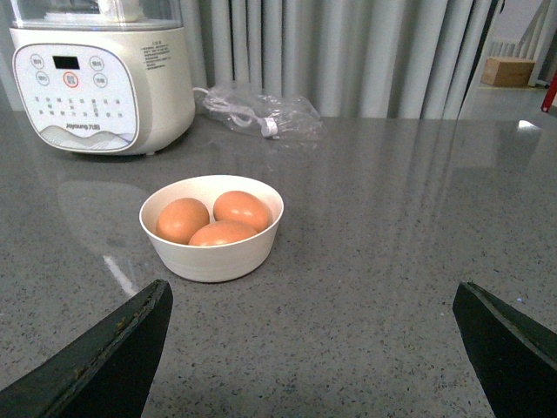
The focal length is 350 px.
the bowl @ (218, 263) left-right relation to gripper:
left
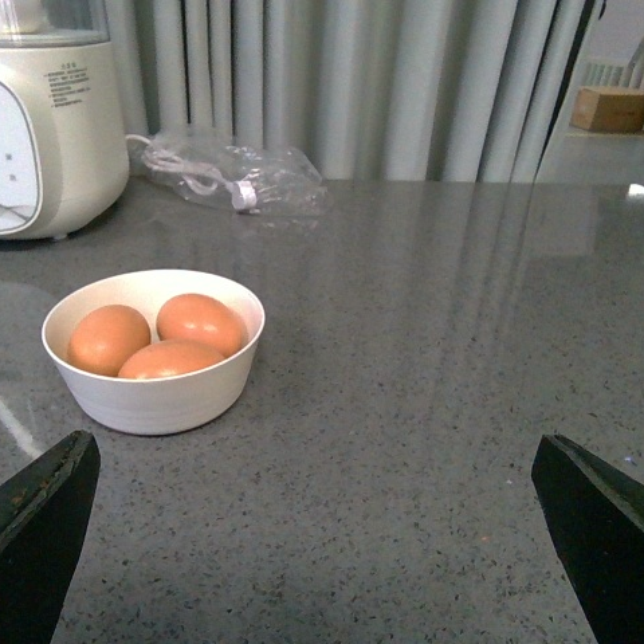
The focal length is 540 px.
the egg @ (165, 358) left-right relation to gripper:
left
